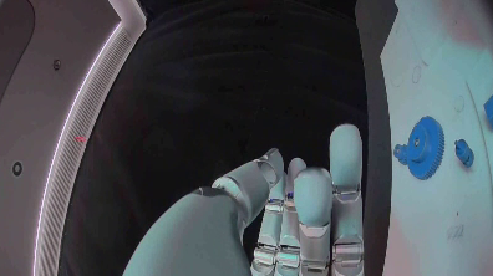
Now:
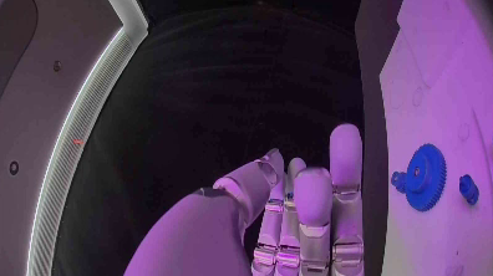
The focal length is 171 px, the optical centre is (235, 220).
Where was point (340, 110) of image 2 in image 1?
[341, 93]
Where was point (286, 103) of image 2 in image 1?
[288, 88]
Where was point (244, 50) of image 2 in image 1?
[244, 38]
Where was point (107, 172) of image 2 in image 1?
[111, 167]
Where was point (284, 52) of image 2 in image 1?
[284, 39]
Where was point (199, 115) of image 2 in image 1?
[201, 104]
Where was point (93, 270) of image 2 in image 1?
[101, 265]
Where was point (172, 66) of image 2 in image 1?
[172, 58]
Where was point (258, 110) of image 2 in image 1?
[260, 96]
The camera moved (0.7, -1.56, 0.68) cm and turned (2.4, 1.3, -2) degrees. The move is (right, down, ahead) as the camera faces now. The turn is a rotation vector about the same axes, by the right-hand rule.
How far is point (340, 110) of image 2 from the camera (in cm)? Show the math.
In image 1: (341, 93)
Lens distortion: too large to triangulate
Depth ~ 49.6 cm
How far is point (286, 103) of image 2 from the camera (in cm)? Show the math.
In image 1: (288, 88)
Lens distortion: too large to triangulate
Depth ~ 56.7 cm
